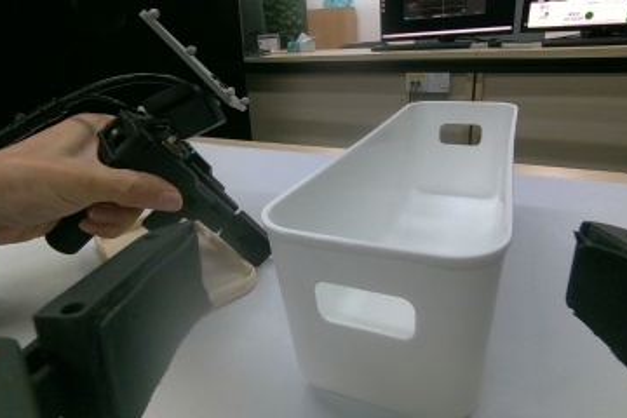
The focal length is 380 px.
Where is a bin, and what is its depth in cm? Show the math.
Location: (391, 262)
Endpoints: (274, 253), (502, 262)
Size in pixels = √((502 - 274)² + (262 - 253)²) = 228 px
Actual size ≈ 8.7 cm
Distance from the camera = focal length · actual size / size in pixels = 380 · 8.7 / 228 = 14.5 cm
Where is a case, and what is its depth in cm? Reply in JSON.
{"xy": [229, 272], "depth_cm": 29.4}
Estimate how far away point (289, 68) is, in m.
1.327
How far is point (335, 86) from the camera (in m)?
1.639
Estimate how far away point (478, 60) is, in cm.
108.1
